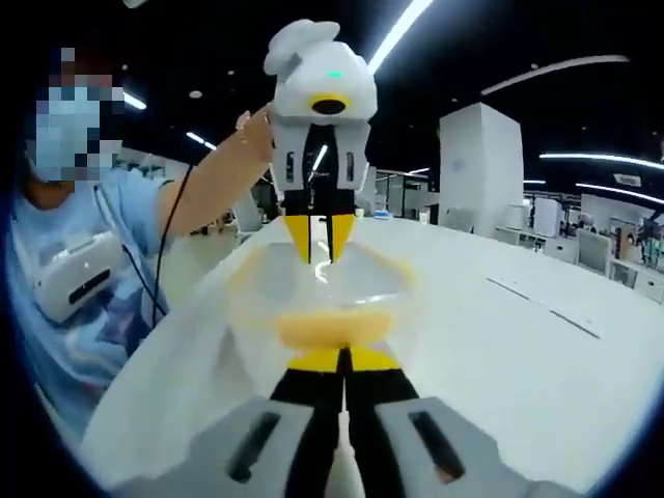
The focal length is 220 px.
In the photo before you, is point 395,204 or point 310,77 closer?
point 310,77

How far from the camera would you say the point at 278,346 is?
0.634 ft

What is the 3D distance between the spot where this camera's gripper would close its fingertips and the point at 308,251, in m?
0.097

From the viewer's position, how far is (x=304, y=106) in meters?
0.127

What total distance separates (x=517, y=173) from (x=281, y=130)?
3.827 meters

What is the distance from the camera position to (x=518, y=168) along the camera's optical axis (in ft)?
8.171

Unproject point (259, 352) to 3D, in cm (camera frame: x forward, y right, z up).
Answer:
(18.0, -8.0, -9.5)

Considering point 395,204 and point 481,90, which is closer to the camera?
point 481,90

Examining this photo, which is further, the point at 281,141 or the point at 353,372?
the point at 281,141

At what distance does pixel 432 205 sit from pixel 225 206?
4.056 meters

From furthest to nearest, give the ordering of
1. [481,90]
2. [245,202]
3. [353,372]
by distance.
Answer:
[481,90]
[245,202]
[353,372]

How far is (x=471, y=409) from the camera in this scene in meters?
0.110

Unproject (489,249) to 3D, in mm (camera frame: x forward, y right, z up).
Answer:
(728, 572, 8)

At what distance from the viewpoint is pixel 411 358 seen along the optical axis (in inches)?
7.11

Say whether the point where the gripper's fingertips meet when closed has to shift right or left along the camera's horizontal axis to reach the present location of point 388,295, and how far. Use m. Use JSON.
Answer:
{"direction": "right", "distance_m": 0.056}

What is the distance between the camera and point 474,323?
0.234 m

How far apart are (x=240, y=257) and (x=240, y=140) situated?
0.338 m

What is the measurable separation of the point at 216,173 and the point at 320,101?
0.638 ft

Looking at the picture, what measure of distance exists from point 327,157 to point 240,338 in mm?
200

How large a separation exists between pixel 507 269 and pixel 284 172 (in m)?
0.588

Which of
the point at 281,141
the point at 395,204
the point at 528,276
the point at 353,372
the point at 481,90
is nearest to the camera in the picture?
the point at 353,372

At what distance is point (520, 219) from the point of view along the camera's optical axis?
6.413 ft

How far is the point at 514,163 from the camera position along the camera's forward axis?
2.456m

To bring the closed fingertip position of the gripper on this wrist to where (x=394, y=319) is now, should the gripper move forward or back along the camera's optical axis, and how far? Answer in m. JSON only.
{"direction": "forward", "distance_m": 0.128}

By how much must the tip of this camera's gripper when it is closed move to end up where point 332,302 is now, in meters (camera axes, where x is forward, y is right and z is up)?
(0.169, -0.028, -0.015)

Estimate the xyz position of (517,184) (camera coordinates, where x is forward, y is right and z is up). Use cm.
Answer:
(253.6, 273.7, 106.9)

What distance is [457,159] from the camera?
114.66 inches
